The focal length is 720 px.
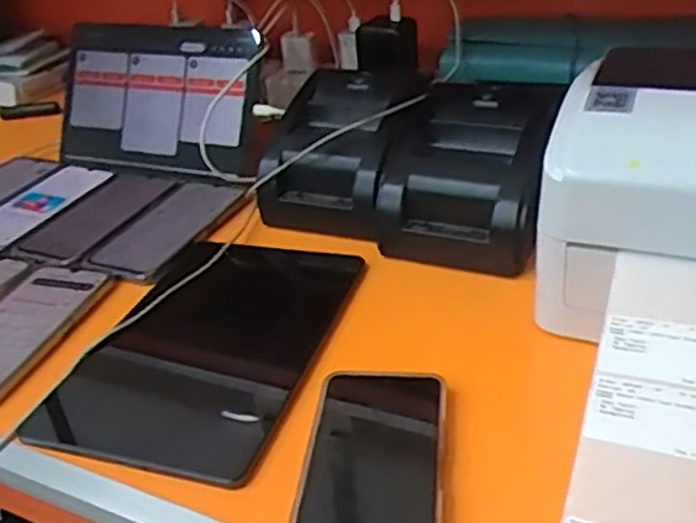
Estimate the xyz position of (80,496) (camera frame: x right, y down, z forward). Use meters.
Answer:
(-0.159, 0.140, 0.427)

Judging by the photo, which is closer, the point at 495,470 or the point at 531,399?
the point at 495,470

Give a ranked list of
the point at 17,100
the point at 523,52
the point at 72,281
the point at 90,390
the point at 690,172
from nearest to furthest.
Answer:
the point at 690,172, the point at 72,281, the point at 523,52, the point at 17,100, the point at 90,390

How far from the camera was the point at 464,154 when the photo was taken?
604 millimetres

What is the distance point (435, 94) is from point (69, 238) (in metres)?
0.373

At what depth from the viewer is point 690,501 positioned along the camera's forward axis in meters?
0.352

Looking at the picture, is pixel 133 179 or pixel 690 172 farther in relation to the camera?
pixel 133 179

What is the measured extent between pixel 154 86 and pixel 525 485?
23.29 inches

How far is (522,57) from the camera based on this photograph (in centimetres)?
73.3

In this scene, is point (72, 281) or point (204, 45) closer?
point (72, 281)

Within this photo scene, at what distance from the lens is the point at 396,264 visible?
1.983 feet

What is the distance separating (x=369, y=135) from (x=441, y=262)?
0.141 meters

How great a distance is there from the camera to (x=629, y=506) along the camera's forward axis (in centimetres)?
36.1

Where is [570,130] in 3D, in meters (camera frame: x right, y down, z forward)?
(0.145, -0.086, 0.468)

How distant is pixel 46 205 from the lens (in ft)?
2.492

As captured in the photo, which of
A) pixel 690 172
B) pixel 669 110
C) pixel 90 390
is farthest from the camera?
pixel 90 390

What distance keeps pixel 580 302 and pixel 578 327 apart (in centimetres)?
2.1

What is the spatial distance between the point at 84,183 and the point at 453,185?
1.415ft

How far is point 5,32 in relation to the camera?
3.826 feet

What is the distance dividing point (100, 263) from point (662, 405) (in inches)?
18.87

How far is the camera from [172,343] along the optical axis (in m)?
0.911

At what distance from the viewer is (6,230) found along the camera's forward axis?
0.719 meters

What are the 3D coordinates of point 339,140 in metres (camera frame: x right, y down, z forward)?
(-0.007, -0.110, 0.648)
